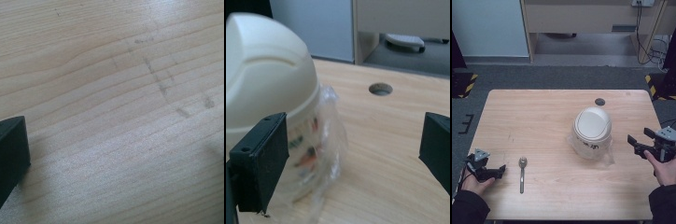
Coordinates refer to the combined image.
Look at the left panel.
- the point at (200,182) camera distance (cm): 9.7
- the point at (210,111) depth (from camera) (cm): 11.3
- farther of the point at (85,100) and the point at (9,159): point at (85,100)
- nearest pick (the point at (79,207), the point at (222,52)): point at (79,207)
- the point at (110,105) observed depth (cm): 11.3
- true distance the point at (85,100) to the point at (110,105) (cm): 1.5
